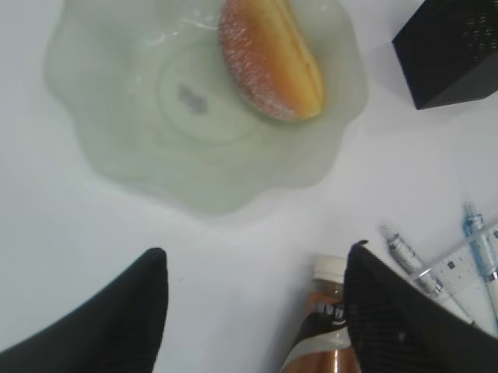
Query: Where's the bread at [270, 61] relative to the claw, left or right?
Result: Right.
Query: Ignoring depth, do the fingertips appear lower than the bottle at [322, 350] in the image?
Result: No.
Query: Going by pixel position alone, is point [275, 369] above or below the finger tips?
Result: Below.
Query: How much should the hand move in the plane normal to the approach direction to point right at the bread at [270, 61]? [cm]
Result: Right by 1.1 centimetres, up by 5.0 centimetres.
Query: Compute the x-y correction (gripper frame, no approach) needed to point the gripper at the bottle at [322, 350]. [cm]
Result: Right by 4.2 centimetres, down by 11.4 centimetres.
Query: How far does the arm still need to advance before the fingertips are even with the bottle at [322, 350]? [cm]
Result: Around 8.2 centimetres.
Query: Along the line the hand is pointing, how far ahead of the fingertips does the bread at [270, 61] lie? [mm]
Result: Around 173 millimetres.
